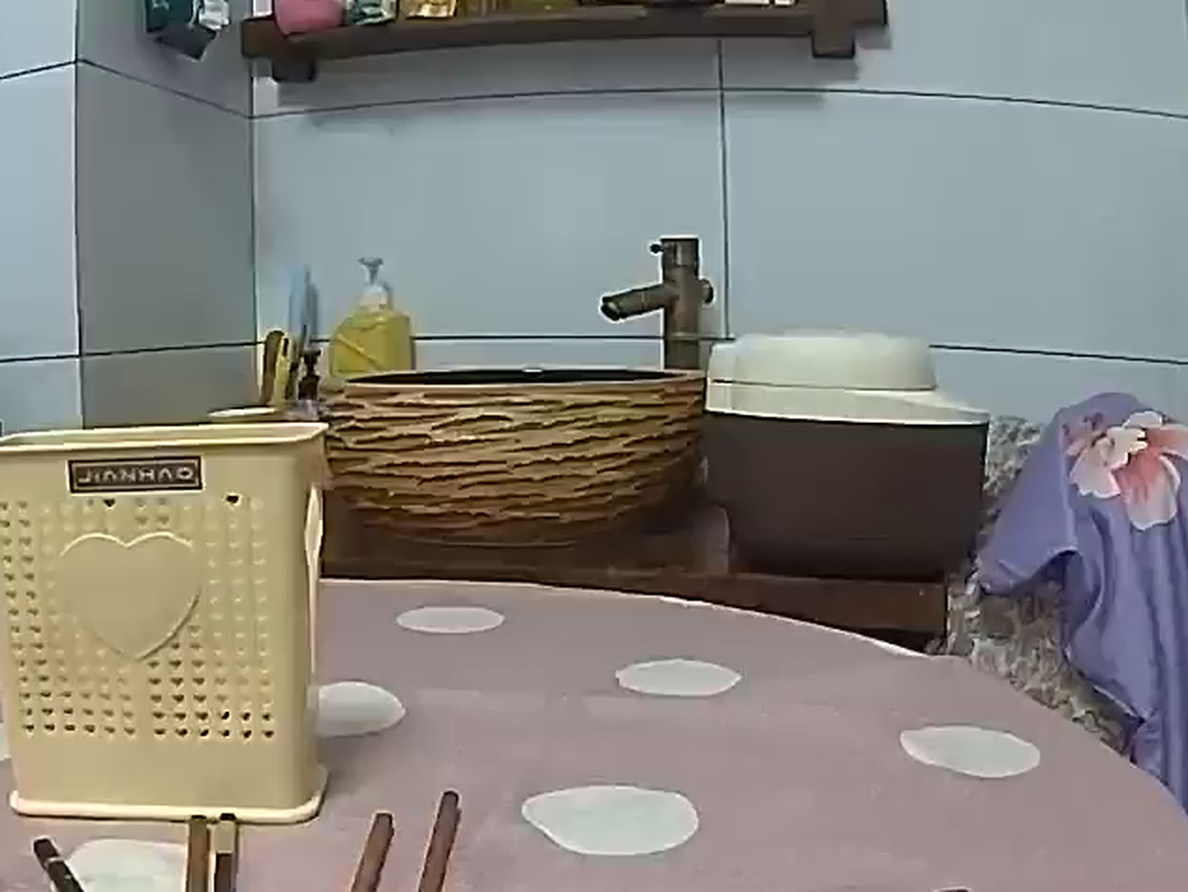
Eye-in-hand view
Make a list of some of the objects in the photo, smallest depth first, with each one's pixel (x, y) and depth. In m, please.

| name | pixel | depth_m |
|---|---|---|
| woven brown basin | [535, 457] | 0.951 |
| yellow soap bottle | [374, 337] | 1.331 |

